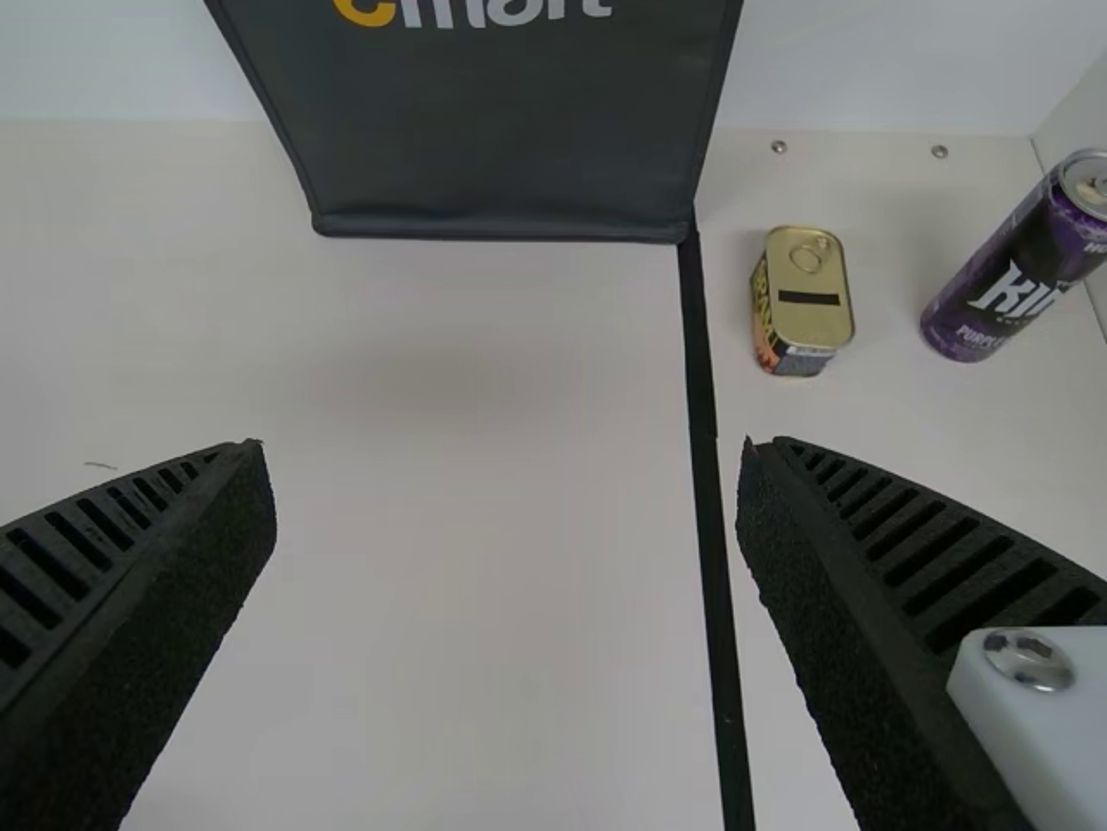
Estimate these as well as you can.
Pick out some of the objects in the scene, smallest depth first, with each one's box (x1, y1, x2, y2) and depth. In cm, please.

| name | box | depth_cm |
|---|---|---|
| purple drink can | [920, 149, 1107, 362] | 38.5 |
| black emart bag | [206, 0, 740, 242] | 44.4 |
| gold tin can | [751, 227, 854, 377] | 46.2 |

